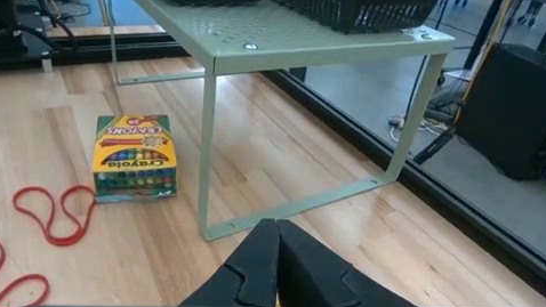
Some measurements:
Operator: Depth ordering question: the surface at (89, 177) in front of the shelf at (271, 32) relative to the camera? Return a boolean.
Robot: false
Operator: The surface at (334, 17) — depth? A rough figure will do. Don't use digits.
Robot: thirty centimetres
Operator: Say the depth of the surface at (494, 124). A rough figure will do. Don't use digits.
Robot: two hundred fifteen centimetres
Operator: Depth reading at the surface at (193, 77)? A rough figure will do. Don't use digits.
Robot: fifty-seven centimetres
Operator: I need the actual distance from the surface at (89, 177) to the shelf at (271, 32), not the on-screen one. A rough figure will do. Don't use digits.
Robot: twenty-one centimetres
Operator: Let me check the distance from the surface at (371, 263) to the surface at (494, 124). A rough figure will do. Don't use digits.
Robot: two hundred nineteen centimetres
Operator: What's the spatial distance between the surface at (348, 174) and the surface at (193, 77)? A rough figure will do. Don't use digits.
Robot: twenty-nine centimetres
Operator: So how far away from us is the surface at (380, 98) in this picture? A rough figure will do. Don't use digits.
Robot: two hundred seventy-eight centimetres
